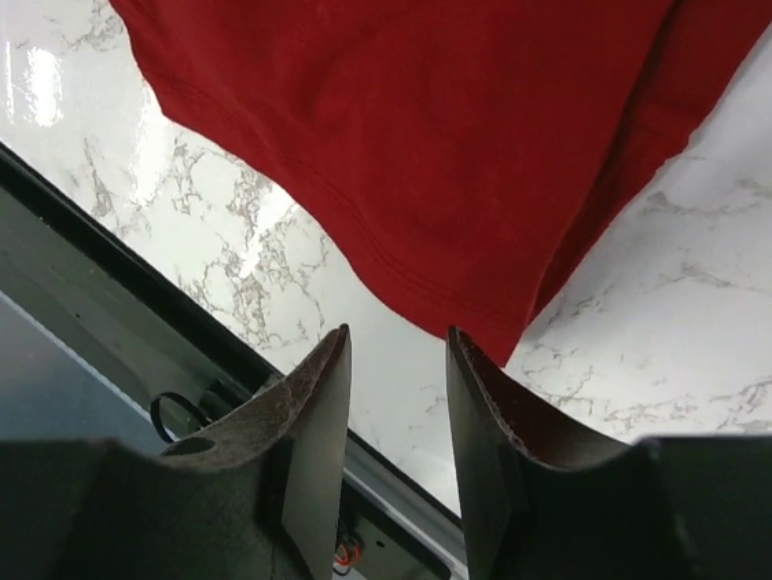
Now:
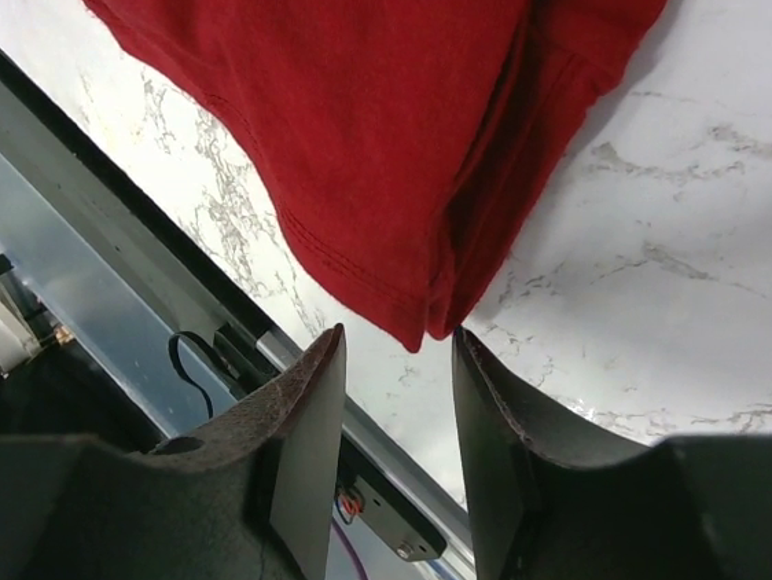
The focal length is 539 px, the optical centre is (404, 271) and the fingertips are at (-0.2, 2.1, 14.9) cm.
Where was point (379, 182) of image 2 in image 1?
[496, 226]
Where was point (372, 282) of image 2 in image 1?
[478, 309]
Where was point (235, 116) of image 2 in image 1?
[310, 176]
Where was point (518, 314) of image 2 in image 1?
[565, 331]
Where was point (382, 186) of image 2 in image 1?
[498, 229]
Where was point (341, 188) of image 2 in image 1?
[454, 233]
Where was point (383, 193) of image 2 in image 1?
[500, 234]
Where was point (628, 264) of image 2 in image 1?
[668, 280]
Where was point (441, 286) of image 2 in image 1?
[530, 309]
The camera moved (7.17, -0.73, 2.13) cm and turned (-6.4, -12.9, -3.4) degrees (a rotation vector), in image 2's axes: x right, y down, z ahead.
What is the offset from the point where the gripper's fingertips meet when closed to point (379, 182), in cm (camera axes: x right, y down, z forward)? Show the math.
In image 1: (496, 226)
Lens distortion: small
Without the rotation = (496, 226) rotated by (6.4, 12.9, 3.4) degrees = (636, 169)
Disparity in x = 636 − 379 = 257 px
Pixels from centre = 636 − 404 = 232 px
Depth = (focal length × move right − pixels from centre × move ahead) ÷ disparity = (539 × 7.17 − 232 × 2.13) ÷ 257 = (3864.63 − 494.16) ÷ 257 = 3370.47 ÷ 257 = 13.1 cm
Right of the camera = (x − centre x) × depth ÷ focal length = (379 − 404) × 13.1 ÷ 539 = -0.6 cm
Down from the camera = (y − centre y) × depth ÷ focal length = (182 − 271) × 13.1 ÷ 539 = -2.2 cm
From the fingertips = (right, down, depth) − fingertips = (-0.6, -2.2, 13.1) − (-0.2, 2.1, 14.9) = (-0.4, -4.3, -1.8) cm
Between the fingers? no
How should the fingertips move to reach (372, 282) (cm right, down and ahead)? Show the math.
In image 1: (478, 309)
Lens distortion: small
Without the rotation = (478, 309) rotated by (6.4, 12.9, 3.4) degrees = (607, 257)
Disparity in x = 607 − 372 = 235 px
Pixels from centre = 607 − 404 = 203 px
Depth = (focal length × move right − pixels from centre × move ahead) ÷ disparity = (539 × 7.17 − 203 × 2.13) ÷ 235 = (3864.63 − 432.39) ÷ 235 = 3432.24 ÷ 235 = 14.6 cm
Right of the camera = (x − centre x) × depth ÷ focal length = (372 − 404) × 14.6 ÷ 539 = -0.9 cm
Down from the camera = (y − centre y) × depth ÷ focal length = (282 − 271) × 14.6 ÷ 539 = 0.3 cm
From the fingertips = (right, down, depth) − fingertips = (-0.9, 0.3, 14.6) − (-0.2, 2.1, 14.9) = (-0.7, -1.8, -0.3) cm
Between the fingers? maybe
